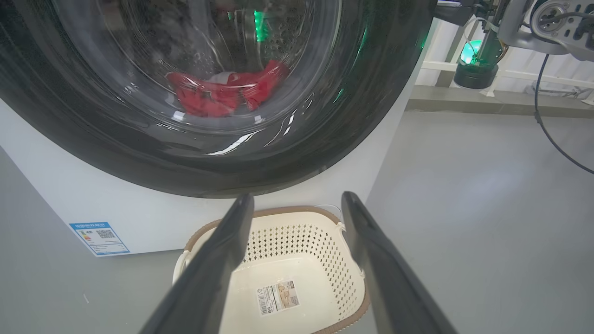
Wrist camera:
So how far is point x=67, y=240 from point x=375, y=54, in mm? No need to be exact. 751
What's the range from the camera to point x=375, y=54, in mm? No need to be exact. 262
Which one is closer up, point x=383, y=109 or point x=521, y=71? point x=383, y=109
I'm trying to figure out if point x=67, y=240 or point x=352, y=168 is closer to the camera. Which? point x=352, y=168
